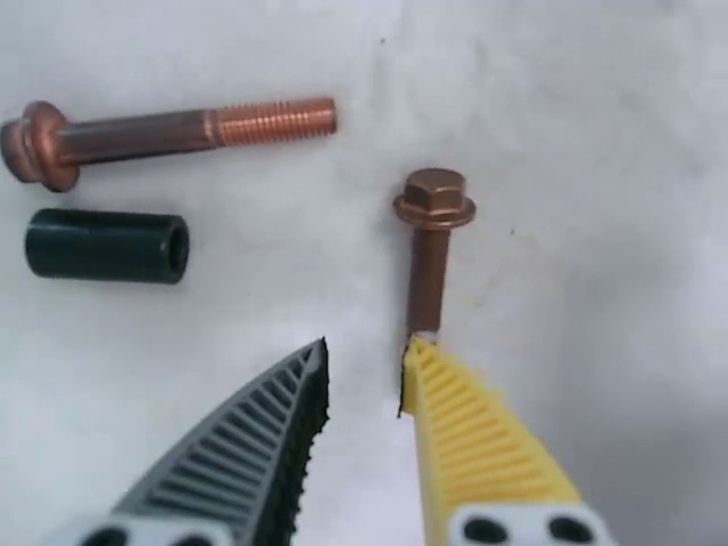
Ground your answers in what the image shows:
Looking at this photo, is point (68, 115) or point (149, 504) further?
point (68, 115)

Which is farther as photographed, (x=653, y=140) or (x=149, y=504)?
(x=653, y=140)

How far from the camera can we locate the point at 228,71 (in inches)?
5.03

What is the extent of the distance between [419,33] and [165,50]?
2.44 inches

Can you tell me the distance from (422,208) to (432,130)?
0.068 feet

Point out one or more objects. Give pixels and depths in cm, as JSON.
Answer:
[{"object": "loose black sleeve", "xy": [105, 245], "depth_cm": 13.2}]

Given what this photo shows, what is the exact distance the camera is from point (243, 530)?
0.077m

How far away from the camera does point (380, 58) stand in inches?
4.95

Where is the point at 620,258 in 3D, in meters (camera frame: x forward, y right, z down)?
(0.145, 0.071, -0.005)

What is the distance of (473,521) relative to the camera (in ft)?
0.241

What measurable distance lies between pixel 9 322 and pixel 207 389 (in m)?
0.063

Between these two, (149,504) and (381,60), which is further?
(381,60)

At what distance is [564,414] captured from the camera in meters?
0.166

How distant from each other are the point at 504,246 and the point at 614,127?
0.040 metres

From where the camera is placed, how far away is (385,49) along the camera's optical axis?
125 mm

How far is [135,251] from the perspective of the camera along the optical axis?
132mm

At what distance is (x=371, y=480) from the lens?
0.180m

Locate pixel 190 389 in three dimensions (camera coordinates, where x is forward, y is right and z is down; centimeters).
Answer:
(16.7, -5.7, 3.6)
